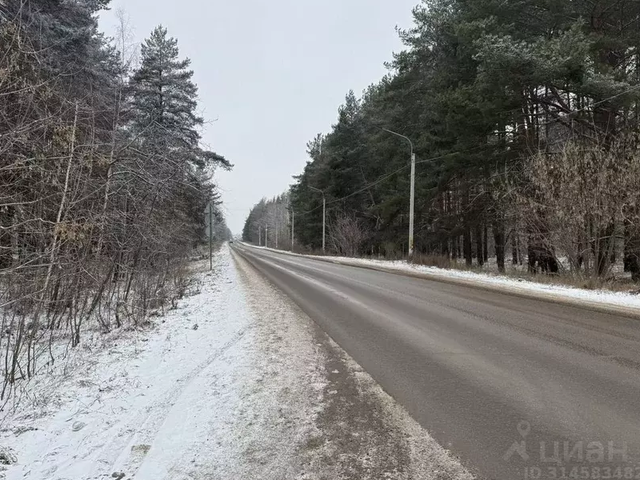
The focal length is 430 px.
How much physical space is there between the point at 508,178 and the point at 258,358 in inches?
615

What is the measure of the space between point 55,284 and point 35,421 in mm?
3272

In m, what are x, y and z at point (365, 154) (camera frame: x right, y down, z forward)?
(4.27, -8.16, 40.69)

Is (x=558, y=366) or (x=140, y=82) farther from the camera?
(x=140, y=82)

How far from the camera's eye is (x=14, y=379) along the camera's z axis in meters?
5.62

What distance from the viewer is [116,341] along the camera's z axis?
295 inches

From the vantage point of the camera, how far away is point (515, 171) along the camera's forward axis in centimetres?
1796

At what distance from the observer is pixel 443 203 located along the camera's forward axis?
97.2ft

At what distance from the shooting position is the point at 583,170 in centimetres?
1390

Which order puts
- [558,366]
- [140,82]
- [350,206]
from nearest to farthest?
[558,366] → [140,82] → [350,206]

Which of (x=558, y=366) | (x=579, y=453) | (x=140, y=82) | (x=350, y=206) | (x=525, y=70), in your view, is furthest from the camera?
(x=350, y=206)

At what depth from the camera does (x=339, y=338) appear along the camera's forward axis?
697 cm

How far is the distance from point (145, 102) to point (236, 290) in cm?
1313

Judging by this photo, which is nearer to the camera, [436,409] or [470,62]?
[436,409]

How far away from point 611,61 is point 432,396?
1880cm

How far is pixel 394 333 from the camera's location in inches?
284

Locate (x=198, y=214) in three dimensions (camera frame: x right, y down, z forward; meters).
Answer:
(-5.99, -1.30, 20.87)

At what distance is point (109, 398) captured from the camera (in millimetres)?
4551

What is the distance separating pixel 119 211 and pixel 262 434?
21.5ft

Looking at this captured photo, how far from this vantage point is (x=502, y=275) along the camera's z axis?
17102 mm

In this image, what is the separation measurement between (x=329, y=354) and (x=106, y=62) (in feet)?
45.9

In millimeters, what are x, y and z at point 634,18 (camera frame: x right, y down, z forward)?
(11462, -8116, 15776)

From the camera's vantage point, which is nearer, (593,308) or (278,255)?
(593,308)
